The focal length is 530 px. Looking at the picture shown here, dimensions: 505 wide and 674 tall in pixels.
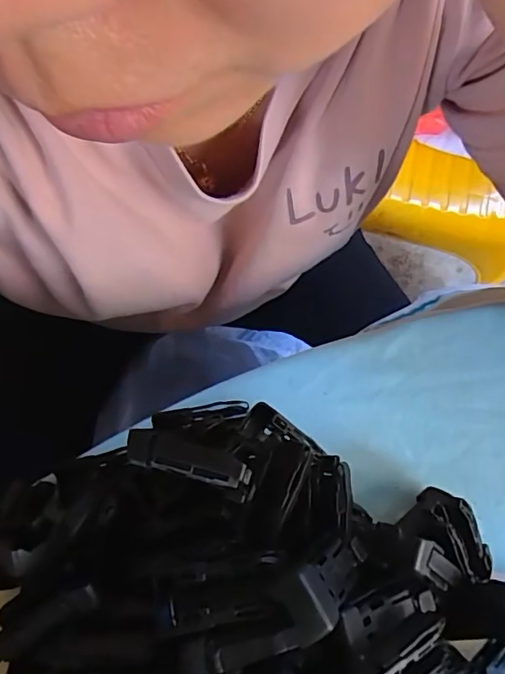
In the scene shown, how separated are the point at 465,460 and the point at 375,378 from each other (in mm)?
57

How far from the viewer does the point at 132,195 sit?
0.242m

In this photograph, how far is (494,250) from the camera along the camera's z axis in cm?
80.6

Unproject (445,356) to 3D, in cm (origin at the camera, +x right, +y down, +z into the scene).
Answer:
(9.9, 1.0, 27.0)

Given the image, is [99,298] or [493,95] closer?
[493,95]

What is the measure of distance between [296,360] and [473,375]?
3.55 inches

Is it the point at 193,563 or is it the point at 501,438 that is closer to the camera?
the point at 193,563

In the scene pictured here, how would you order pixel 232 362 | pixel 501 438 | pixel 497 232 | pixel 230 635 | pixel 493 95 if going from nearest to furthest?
pixel 230 635, pixel 493 95, pixel 501 438, pixel 232 362, pixel 497 232

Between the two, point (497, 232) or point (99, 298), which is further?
point (497, 232)

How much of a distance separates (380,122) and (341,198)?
0.040 m

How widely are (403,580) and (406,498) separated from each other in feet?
0.162

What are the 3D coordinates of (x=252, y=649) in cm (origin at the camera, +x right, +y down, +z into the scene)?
(0.0, 10.1, 17.0)

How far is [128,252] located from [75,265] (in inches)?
0.99

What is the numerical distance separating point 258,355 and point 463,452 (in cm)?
25.9

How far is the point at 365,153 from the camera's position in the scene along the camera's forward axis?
0.245 m

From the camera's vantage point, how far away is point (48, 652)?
19.0cm

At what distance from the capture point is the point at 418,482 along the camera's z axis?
0.249 metres

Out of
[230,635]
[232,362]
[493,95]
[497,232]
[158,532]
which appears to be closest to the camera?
[230,635]

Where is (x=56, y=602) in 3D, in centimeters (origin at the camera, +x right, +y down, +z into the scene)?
(-7.0, 9.5, 18.8)

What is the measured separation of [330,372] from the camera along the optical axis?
0.268 m

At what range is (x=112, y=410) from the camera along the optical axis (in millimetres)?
465

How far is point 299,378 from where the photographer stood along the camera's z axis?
26.6 centimetres

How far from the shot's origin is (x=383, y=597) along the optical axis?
19.6 cm
